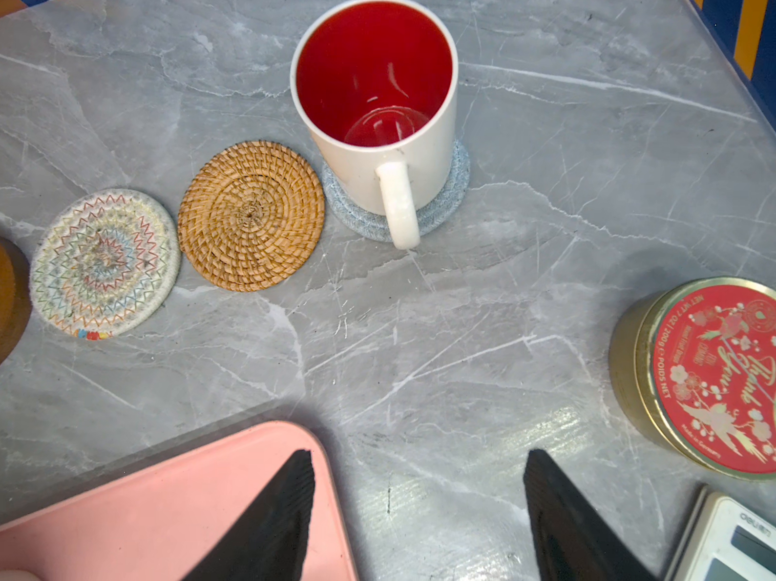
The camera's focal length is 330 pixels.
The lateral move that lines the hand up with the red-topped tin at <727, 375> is sixteen centimetres to the right.
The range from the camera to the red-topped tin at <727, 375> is seventeen centimetres.
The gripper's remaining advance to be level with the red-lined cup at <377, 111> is nineteen centimetres.
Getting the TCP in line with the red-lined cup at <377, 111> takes three centimetres to the left and eight centimetres up.
